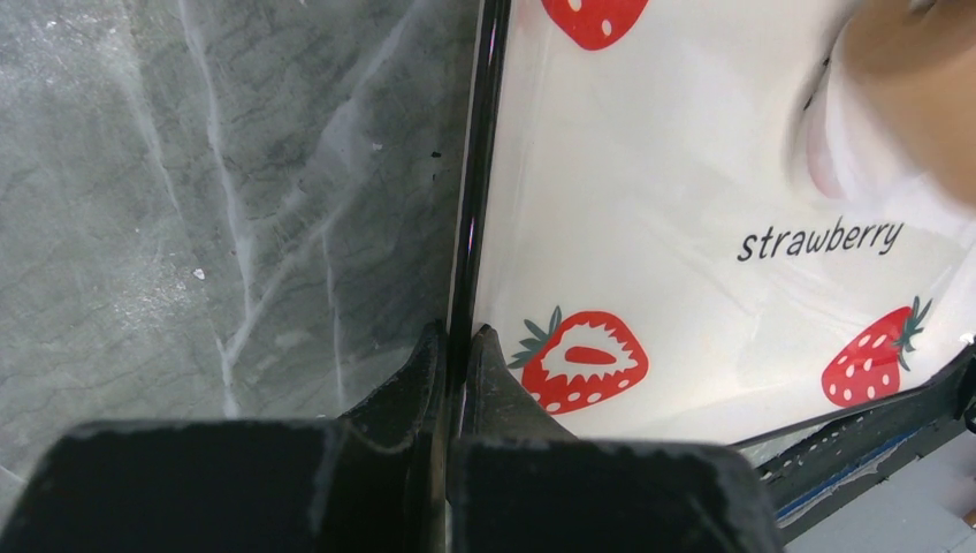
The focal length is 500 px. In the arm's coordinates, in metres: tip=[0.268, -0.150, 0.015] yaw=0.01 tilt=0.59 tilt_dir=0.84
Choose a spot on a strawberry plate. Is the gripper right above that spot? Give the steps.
Strawberry plate: at (713, 310)
Spot straight below the gripper: (458, 327)
Offset right in the picture ≈ 0.108 m
Offset up in the picture ≈ -0.017 m (as if seen from straight overhead; perspective puts the point's pixel above the landing spot)
Picture right, in the arm's axes = (cos(yaw), sin(yaw)) = (cos(0.01), sin(0.01)) = (1.000, 0.010)
Picture up, in the arm's axes = (-sin(yaw), cos(yaw)) = (-0.010, 1.000)
Move = offset right * picture right + offset up * picture up = 0.108 * (1.000, 0.010) + (-0.017) * (-0.010, 1.000) = (0.108, -0.016) m
Target = tip + move = (0.268, -0.150) + (0.108, -0.016) = (0.376, -0.166) m
Distance to move = sqrt(0.108^2 + (-0.016)^2) = 0.109 m
Lined up (within 0.02 m)? 0.109 >= 0.02, so no
